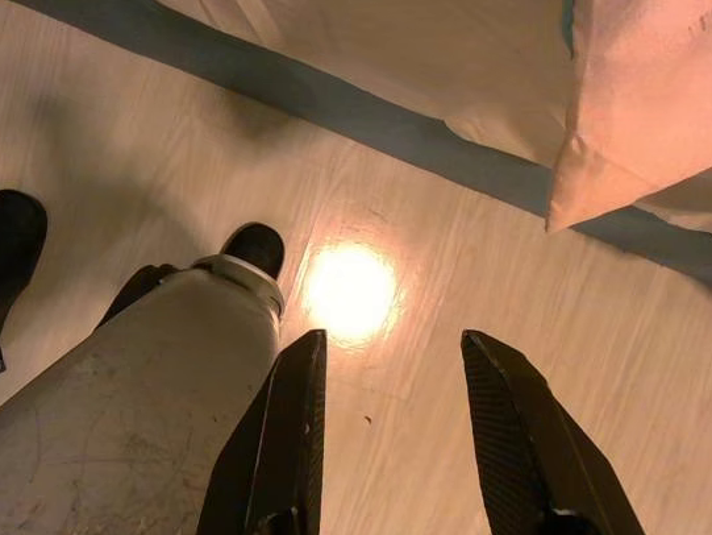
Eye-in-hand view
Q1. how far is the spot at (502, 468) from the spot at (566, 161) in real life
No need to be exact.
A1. 5 in

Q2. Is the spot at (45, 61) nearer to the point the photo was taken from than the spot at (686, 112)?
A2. No

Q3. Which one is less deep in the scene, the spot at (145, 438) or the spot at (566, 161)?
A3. The spot at (145, 438)

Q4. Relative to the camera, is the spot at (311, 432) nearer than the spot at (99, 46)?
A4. Yes

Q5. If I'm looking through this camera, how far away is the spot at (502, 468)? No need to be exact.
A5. 3 in

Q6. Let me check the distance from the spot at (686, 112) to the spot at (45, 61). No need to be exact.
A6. 24 in

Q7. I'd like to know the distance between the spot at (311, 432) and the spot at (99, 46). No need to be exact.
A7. 24 in

